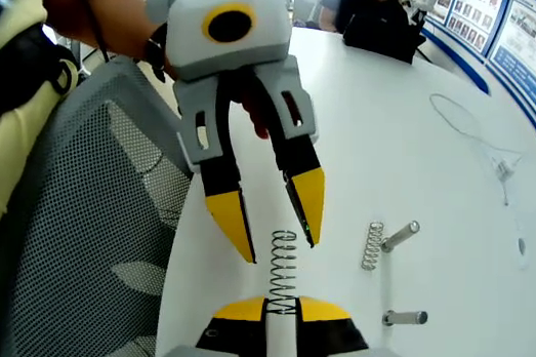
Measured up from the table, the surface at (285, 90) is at 12.9 cm.
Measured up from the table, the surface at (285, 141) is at 11.2 cm.
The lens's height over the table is 20.7 cm.
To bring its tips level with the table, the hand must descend 6.8 cm.
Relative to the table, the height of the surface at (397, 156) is 0.0 cm.
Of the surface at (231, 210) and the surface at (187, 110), the surface at (231, 210) is lower.
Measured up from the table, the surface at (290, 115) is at 12.0 cm.
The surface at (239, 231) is 8.7 cm above the table.
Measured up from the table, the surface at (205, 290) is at 0.0 cm.
